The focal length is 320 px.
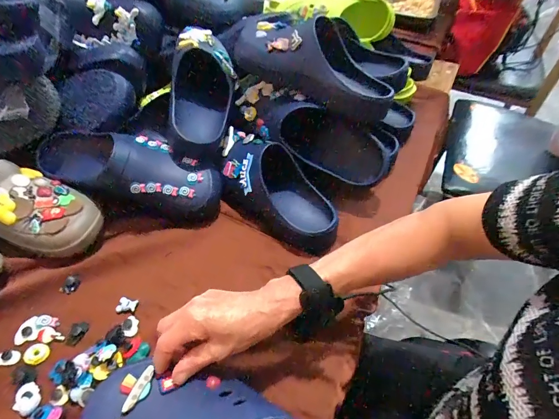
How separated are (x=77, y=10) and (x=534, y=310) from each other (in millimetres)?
819

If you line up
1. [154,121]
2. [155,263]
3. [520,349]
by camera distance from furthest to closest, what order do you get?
[154,121], [155,263], [520,349]

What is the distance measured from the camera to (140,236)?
50.4 centimetres

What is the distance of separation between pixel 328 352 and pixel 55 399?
1.021ft

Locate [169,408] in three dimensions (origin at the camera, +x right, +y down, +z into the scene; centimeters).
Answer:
(-10.4, 18.9, 30.3)

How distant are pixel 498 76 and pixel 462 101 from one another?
36.4 centimetres

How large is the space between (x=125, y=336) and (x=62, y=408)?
0.290 feet

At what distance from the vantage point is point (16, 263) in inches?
18.13

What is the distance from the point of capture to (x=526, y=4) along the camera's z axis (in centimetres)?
123.4

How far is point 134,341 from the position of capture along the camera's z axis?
1.300ft

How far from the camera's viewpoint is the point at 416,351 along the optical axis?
0.532 meters

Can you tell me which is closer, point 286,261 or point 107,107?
point 286,261

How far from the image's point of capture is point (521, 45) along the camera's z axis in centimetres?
127.3

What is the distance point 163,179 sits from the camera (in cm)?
51.4

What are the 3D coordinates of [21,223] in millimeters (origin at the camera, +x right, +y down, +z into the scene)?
(-355, 19, 443)

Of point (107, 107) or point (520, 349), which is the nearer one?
point (520, 349)

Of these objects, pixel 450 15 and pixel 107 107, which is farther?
pixel 450 15

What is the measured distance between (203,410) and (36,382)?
21.7 centimetres

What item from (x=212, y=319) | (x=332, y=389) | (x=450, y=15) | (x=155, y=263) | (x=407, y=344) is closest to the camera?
(x=212, y=319)

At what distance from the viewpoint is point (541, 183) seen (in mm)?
263

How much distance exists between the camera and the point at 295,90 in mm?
516

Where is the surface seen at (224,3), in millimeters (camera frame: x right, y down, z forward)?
(-115, -430, 668)

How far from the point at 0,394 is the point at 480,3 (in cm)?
172.3
